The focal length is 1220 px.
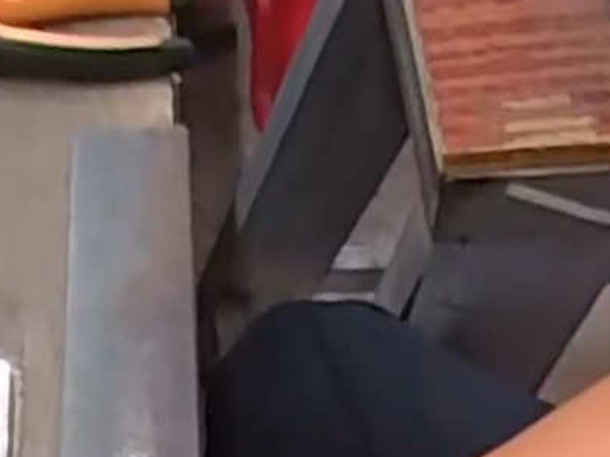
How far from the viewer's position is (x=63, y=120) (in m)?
0.533

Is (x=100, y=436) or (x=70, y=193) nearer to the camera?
(x=100, y=436)

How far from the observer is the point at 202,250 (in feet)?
4.782

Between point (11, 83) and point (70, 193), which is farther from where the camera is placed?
point (11, 83)

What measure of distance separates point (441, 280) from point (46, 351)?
0.254m

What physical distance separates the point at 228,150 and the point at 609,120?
917mm

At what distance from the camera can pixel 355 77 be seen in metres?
0.906

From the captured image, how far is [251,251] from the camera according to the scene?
1.099 m

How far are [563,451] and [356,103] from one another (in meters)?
0.572

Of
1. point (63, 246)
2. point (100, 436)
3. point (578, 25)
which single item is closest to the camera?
point (100, 436)

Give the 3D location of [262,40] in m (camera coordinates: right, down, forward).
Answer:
(-0.053, -0.223, 1.482)

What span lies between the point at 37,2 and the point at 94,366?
199 millimetres

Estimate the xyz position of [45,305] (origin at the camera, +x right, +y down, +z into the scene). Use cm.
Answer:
(-10.0, 2.9, 45.8)

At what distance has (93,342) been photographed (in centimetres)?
44.9

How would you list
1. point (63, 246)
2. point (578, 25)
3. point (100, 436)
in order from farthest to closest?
1. point (578, 25)
2. point (63, 246)
3. point (100, 436)

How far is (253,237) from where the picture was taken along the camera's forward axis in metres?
1.078

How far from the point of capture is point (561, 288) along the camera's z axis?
651mm

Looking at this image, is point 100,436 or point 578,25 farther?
point 578,25

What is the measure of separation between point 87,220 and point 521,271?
0.823 ft

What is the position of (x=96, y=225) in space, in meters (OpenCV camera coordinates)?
(-0.083, -0.001, 0.480)

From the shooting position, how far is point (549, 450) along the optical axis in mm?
388

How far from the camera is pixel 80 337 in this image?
45.0 centimetres

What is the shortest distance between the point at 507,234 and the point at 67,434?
0.893ft
